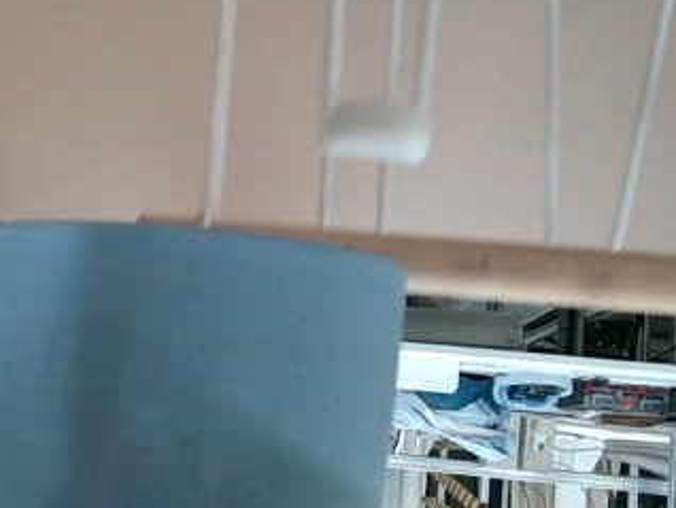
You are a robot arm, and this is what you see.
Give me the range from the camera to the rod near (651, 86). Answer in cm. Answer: 47.3 cm
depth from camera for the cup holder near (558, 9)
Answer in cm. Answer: 40.9 cm
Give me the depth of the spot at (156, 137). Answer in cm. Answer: 62.6 cm
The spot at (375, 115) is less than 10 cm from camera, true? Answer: Nope
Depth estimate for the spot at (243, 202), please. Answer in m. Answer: 0.785 m
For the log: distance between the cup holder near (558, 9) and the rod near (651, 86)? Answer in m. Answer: 0.094 m
